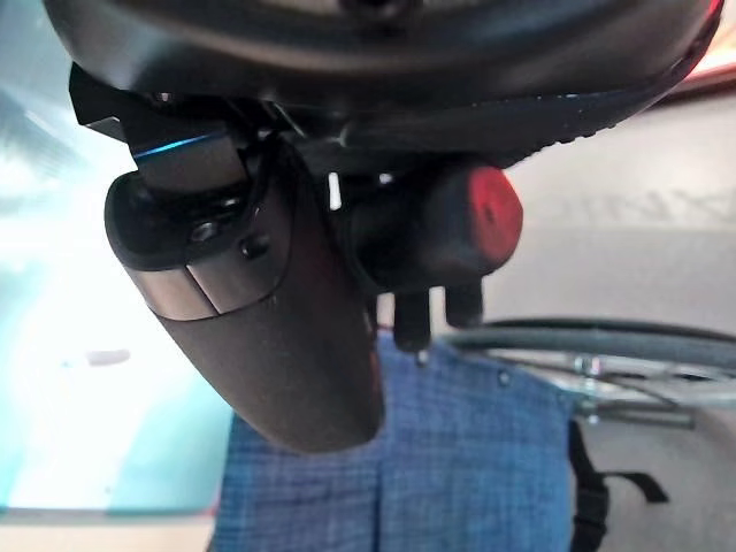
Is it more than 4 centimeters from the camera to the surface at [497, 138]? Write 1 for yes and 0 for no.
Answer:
1
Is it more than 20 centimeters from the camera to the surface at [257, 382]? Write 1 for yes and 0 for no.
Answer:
0
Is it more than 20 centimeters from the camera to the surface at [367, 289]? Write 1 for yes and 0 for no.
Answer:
0
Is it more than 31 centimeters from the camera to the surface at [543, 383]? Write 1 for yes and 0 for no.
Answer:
1
